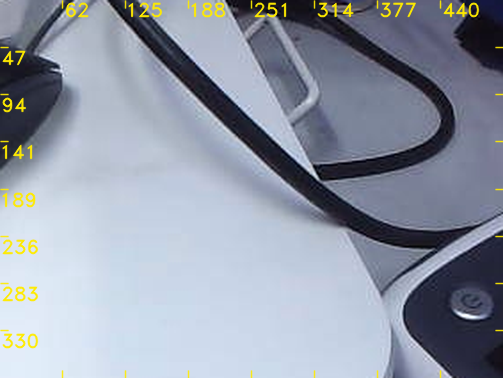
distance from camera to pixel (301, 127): 0.400 metres
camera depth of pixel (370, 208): 0.348 metres
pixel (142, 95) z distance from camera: 0.290 metres
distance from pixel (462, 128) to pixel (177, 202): 0.217 metres
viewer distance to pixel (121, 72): 0.304 metres
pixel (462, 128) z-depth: 0.414 metres
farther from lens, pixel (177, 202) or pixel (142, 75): Pixel (142, 75)
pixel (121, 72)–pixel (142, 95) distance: 0.020 metres
